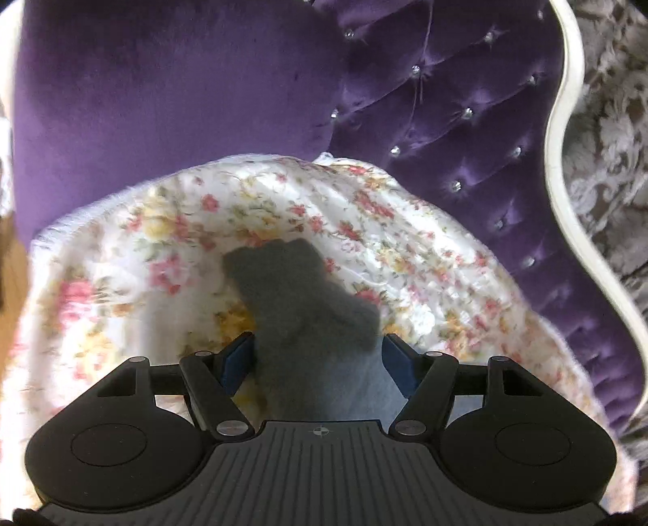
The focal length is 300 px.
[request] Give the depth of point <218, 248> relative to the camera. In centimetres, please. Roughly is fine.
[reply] 18 centimeters.
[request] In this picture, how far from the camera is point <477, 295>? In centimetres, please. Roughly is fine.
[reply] 32 centimeters.
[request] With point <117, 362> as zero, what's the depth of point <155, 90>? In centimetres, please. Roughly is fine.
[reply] 3 centimeters.
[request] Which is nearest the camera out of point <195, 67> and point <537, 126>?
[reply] Point <195, 67>.
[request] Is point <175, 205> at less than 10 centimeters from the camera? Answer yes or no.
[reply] No.
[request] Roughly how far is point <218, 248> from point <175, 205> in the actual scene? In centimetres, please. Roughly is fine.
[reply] 4 centimeters.
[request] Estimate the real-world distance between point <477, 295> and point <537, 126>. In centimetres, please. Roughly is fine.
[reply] 29 centimeters.
